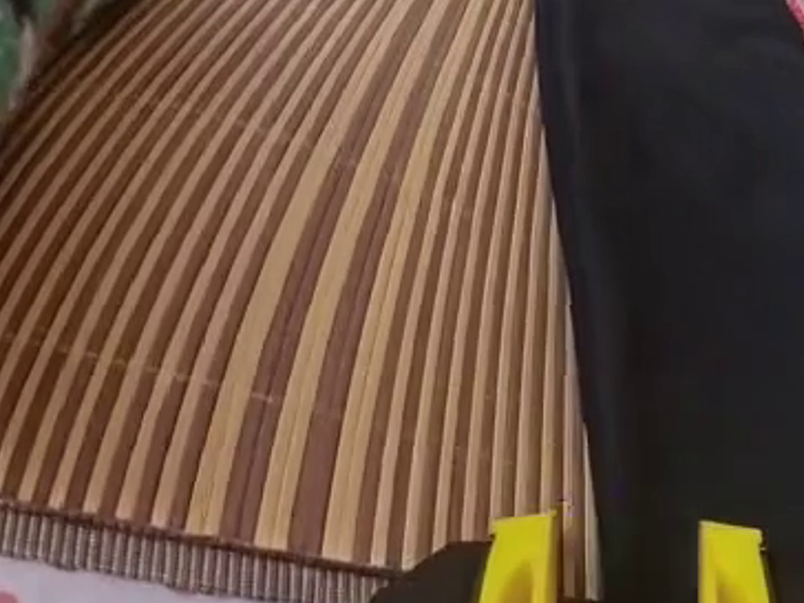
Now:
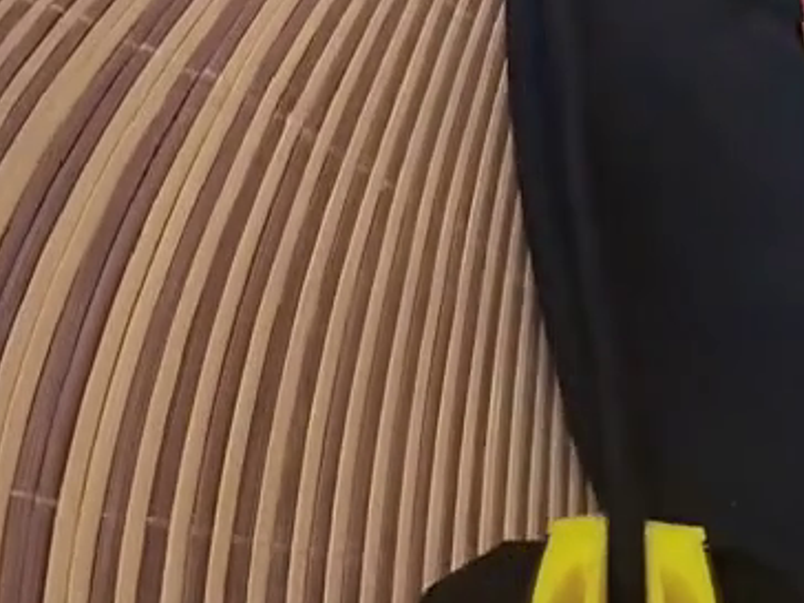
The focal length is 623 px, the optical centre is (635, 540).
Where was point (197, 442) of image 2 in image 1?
[420, 389]
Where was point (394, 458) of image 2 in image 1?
[548, 410]
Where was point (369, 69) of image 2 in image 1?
[491, 167]
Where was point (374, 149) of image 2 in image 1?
[505, 219]
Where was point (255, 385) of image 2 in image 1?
[452, 359]
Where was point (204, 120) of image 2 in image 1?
[393, 205]
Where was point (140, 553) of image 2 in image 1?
[386, 449]
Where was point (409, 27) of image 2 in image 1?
[510, 137]
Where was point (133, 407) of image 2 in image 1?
[378, 367]
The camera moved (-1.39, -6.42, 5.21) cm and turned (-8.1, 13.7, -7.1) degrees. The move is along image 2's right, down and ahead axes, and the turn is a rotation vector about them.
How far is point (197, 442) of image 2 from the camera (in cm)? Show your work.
Same point in image 1: (420, 389)
Lens distortion: too large to triangulate
Depth by eye ~ 10.8 cm
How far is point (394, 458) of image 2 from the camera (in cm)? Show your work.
Same point in image 1: (548, 410)
Lens distortion: too large to triangulate
Depth by eye ~ 15.1 cm
